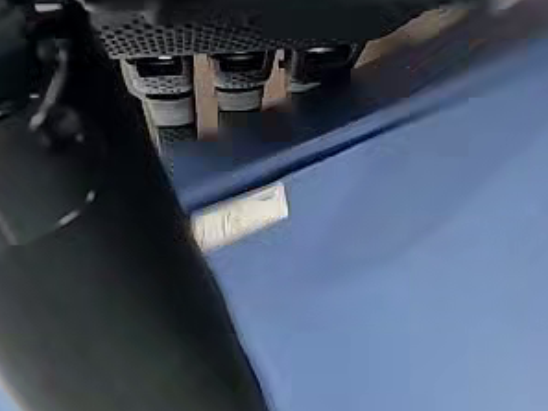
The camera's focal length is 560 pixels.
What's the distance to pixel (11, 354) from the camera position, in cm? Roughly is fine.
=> ~6 cm
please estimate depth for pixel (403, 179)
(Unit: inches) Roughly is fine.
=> ~4 in
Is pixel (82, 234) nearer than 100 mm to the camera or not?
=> yes
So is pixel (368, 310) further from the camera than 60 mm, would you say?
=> yes
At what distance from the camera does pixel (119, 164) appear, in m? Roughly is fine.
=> ~0.06 m
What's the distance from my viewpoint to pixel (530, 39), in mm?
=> ~99 mm
